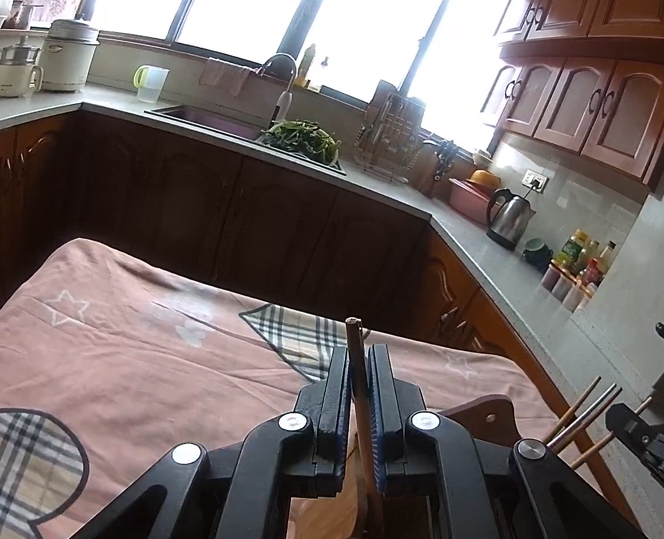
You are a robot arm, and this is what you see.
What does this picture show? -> A robot gripper holds a thin wooden stick in a kitchen, above a surface covered with a pink patterned cloth.
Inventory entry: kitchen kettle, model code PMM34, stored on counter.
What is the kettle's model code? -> PMM34
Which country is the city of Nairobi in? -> Nairobi is in Kenya.
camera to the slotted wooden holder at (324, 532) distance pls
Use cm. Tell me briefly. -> Approximately 16.2 centimeters.
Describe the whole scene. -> This is a bright kitchen with dark reddish-brown cabinets and a pale counter running around the corner under the windows. Leafy greens sit by the sink, and a kettle and seasoning containers stand on the right side of the counter. In the foreground, a black gripper holds a wooden stick over a pink cloth with plaid patches.
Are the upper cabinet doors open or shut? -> Shut
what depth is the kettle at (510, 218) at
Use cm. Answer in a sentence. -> I'd estimate 129.6 centimeters.
